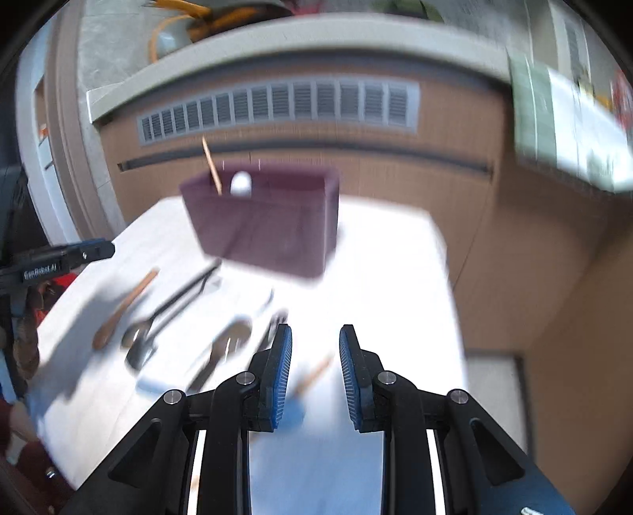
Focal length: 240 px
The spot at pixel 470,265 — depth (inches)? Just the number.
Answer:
17.0
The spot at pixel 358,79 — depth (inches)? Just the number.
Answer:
11.1
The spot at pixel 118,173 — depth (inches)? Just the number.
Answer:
19.0
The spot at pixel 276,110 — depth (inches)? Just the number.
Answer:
13.4
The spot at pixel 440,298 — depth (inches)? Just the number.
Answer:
9.8
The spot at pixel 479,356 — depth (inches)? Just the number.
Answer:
27.2
